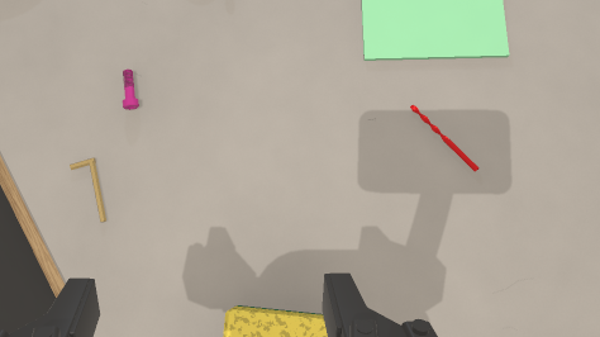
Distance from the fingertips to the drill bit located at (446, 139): 172 mm.
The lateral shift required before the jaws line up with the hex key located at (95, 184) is 72 mm to the left.
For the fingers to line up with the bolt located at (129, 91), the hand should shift 53 mm to the left.
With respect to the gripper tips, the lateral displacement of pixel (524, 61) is 169 mm to the right.
